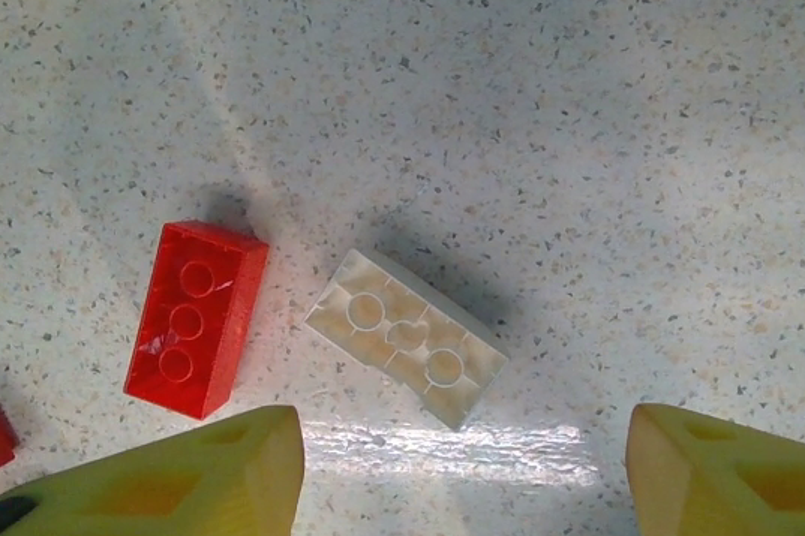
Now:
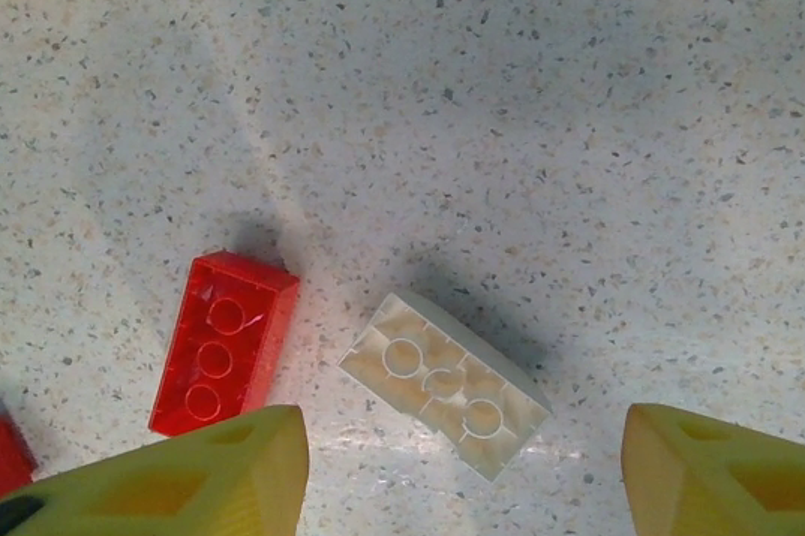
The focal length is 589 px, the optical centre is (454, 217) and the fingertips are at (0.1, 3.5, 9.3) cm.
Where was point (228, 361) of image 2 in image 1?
[199, 324]
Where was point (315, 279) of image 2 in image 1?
[284, 245]
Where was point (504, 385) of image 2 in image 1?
[465, 335]
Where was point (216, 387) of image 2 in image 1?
[188, 349]
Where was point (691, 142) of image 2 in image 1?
[636, 99]
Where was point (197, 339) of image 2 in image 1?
[169, 303]
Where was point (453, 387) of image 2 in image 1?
[417, 341]
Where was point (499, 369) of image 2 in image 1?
[461, 321]
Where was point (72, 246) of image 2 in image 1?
[50, 224]
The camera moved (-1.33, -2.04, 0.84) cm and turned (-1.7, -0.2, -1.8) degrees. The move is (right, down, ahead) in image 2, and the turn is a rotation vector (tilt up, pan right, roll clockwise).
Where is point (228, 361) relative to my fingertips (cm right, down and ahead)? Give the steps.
In image 1: (199, 324)
Lens distortion: small
Corrected for the turn = (199, 324) rotated by (1.7, 0.2, 1.8) degrees = (200, 298)
Parallax in y = 298 - 361 = -63 px
Pixels from centre = 298 - 217 = 81 px
Depth = (focal length * move down - pixels from centre * move ahead) / parallax = (589 * (-2.04) - 81 * 0.84) / (-63) = (-1201.56 - 68.04) / (-63) = -1269.6 / (-63) = 20.2 cm
Right of the camera = (x - centre x) * depth / focal length = (228 - 454) * 20.2 / 589 = -7.8 cm
Down from the camera = (y - centre y) * depth / focal length = (361 - 217) * 20.2 / 589 = 4.9 cm
Offset = (right, down, depth) - fingertips = (-7.8, 4.9, 20.2) - (0.1, 3.5, 9.3) = (-7.9, 1.4, 10.9) cm
Between the fingers? no
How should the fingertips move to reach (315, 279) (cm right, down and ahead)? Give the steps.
In image 1: (284, 245)
Lens distortion: small
Corrected for the turn = (284, 245) rotated by (1.7, 0.2, 1.8) degrees = (286, 222)
Parallax in y = 222 - 279 = -57 px
Pixels from centre = 222 - 217 = 5 px
Depth = (focal length * move down - pixels from centre * move ahead) / parallax = (589 * (-2.04) - 5 * 0.84) / (-57) = (-1201.56 - 4.2) / (-57) = -1205.76 / (-57) = 21.2 cm
Right of the camera = (x - centre x) * depth / focal length = (315 - 454) * 21.2 / 589 = -5.0 cm
Down from the camera = (y - centre y) * depth / focal length = (279 - 217) * 21.2 / 589 = 2.2 cm
Offset = (right, down, depth) - fingertips = (-5.0, 2.2, 21.2) - (0.1, 3.5, 9.3) = (-5.1, -1.3, 11.9) cm
Between the fingers? no
